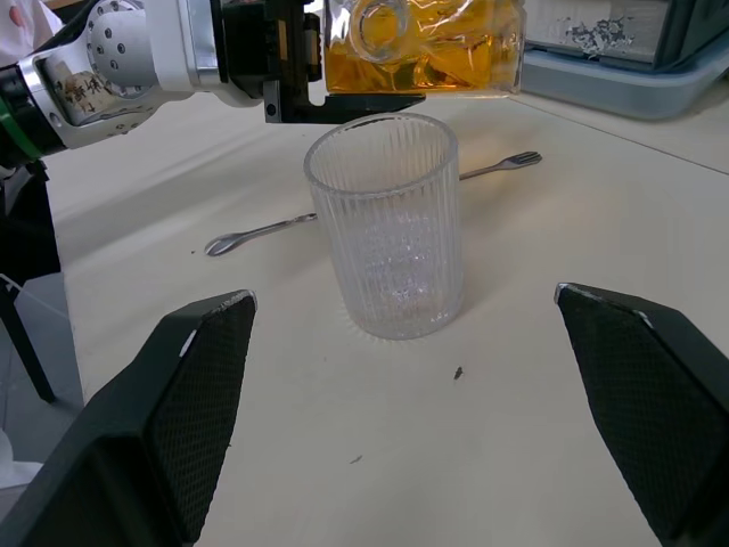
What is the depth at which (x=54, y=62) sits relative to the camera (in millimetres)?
264

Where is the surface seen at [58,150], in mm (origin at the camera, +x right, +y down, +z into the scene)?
(-203, -78, 292)

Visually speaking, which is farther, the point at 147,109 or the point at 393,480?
the point at 147,109

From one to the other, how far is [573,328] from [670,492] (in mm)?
37

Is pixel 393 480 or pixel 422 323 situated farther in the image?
pixel 422 323

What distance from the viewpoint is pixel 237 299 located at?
0.093 meters

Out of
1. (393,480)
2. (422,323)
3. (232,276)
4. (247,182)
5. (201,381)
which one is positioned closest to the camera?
(201,381)

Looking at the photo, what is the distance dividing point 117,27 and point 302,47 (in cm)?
10.7

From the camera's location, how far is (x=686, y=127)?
0.324 m

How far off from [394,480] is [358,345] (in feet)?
0.237

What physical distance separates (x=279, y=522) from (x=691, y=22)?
383 mm

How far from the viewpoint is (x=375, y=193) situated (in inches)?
6.86

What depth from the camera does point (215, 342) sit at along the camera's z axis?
0.079 metres

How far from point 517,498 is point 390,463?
5.1 centimetres

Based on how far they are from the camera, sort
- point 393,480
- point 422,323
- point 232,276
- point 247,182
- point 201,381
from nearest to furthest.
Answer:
point 201,381, point 393,480, point 422,323, point 232,276, point 247,182

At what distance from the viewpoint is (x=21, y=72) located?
0.264m

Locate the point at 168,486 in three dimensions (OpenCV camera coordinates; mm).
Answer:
(-28, 30, 62)

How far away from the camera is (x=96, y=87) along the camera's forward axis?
0.267 metres

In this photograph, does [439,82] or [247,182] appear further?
[247,182]

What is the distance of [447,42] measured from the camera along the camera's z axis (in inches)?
8.41

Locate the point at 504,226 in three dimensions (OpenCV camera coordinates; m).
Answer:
(0.086, -0.027, 0.281)

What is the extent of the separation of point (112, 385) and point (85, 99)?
276 mm

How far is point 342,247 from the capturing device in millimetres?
202
